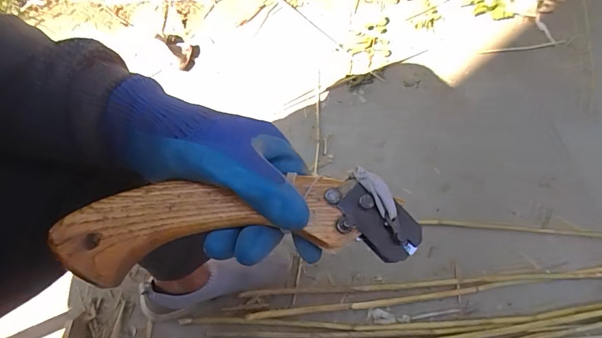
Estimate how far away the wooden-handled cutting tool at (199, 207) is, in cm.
25.1
